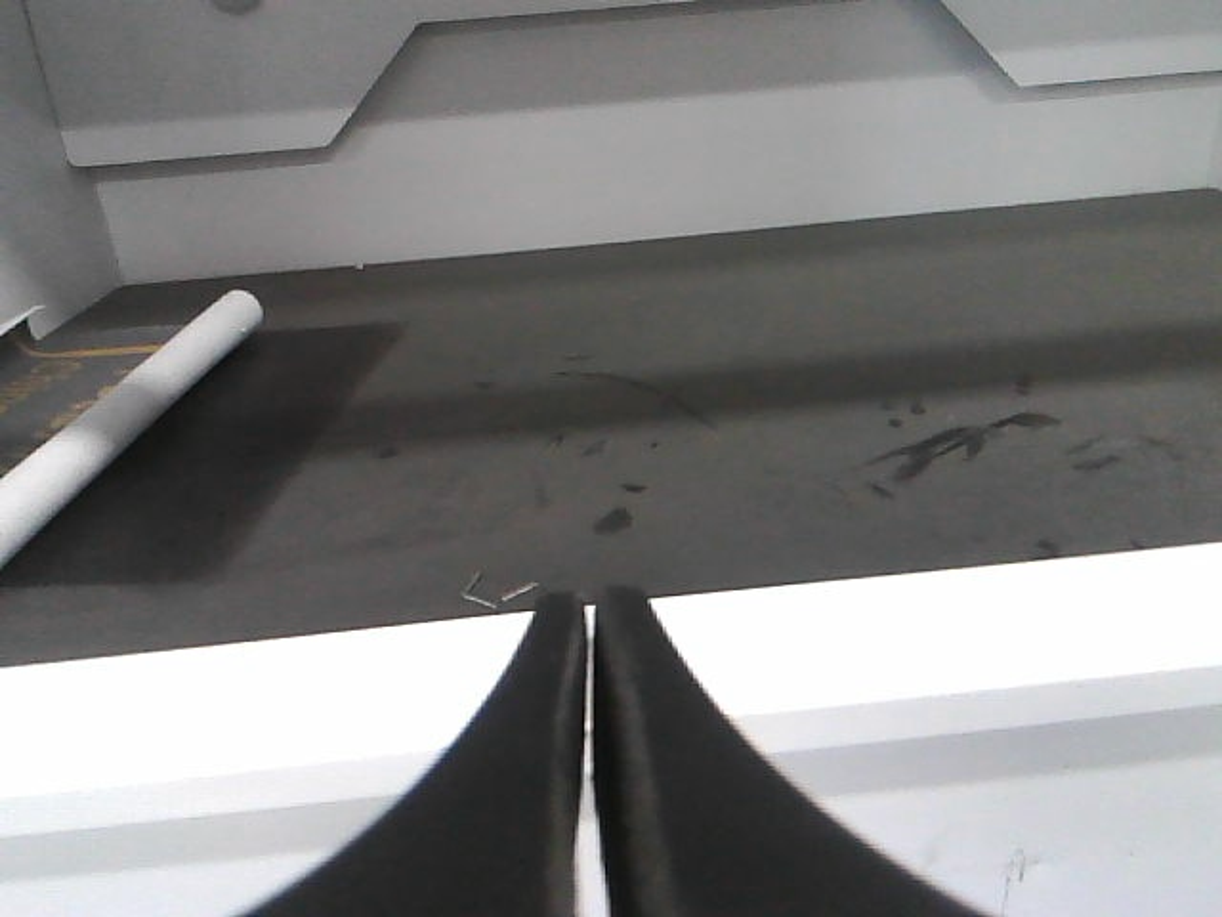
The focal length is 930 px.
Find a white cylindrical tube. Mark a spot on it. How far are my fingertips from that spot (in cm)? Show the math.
Where the fingertips would meet: at (592, 649), depth ≈ 12.0 cm
White cylindrical tube: at (69, 459), depth ≈ 51.7 cm
Ahead = object depth - fingertip depth = 51.7 - 12.0 = 39.7 cm
Right of the fingertips ≈ -28.7 cm
Down from the fingertips ≈ -0.7 cm
Total distance = sqrt(ahead^2 + right^2 + down^2) = sqrt(39.7^2 + (-28.7)^2 + (-0.7)^2) = 49.0 cm
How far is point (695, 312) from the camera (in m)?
0.786
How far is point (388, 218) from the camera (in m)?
1.021
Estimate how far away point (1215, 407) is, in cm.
53.4
